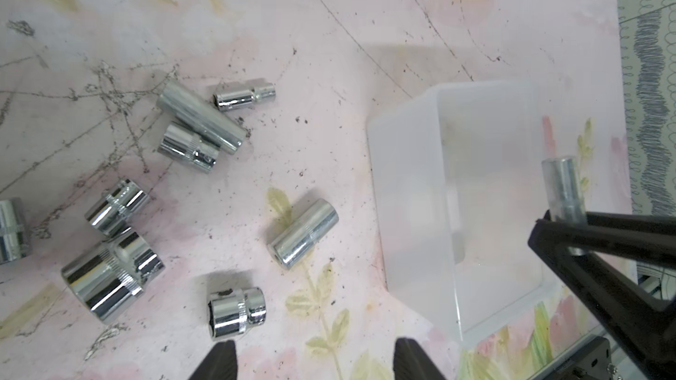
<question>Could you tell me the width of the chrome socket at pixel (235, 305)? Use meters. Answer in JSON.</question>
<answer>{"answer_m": 0.031}</answer>
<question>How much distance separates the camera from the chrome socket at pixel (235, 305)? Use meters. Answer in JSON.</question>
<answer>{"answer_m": 0.172}</answer>
